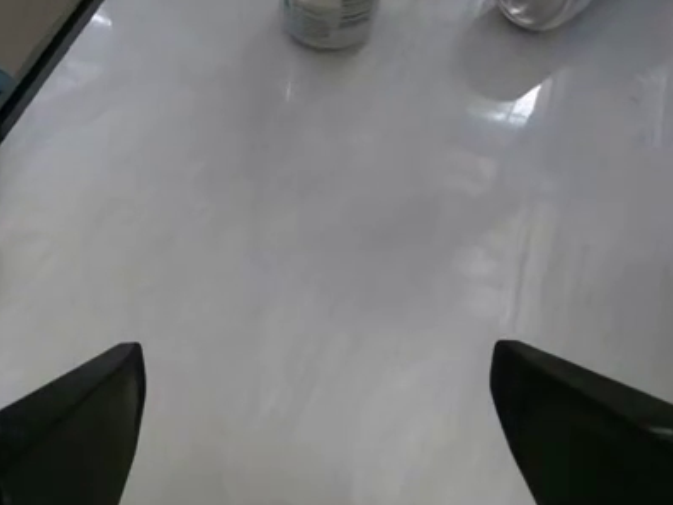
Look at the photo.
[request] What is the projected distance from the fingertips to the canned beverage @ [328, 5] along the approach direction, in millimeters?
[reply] Around 228 millimeters to go.
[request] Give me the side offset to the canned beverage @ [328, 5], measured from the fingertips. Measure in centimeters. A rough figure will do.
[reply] Looks like 2 centimeters right.
